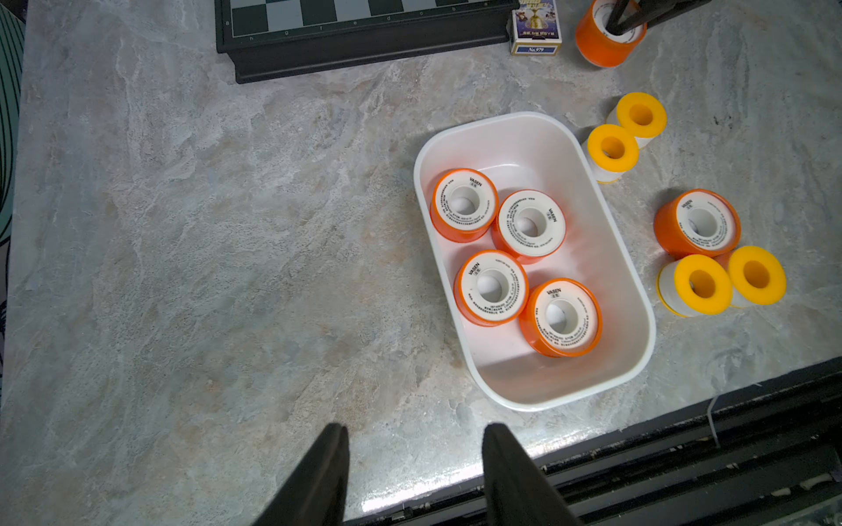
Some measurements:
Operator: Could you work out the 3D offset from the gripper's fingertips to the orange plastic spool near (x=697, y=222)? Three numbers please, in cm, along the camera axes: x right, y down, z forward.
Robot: (31.5, -9.8, 23.4)
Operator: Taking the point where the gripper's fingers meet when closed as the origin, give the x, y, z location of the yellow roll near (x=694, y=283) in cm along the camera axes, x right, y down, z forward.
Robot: (29.4, -3.4, 21.6)
